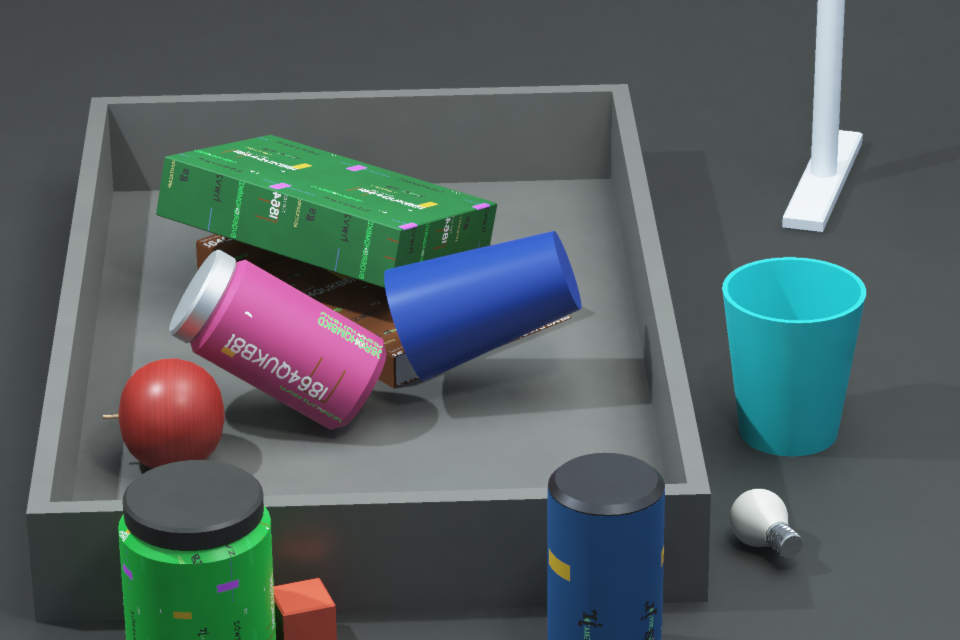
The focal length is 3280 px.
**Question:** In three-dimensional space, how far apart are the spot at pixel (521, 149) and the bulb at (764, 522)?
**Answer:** 0.55 meters

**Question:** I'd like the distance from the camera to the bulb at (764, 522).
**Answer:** 1.99 meters

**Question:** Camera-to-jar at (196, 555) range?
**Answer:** 1.82 meters

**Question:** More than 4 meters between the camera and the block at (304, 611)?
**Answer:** no

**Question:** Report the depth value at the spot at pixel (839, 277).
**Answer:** 2.11 meters

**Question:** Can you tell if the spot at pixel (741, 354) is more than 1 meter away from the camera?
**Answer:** yes

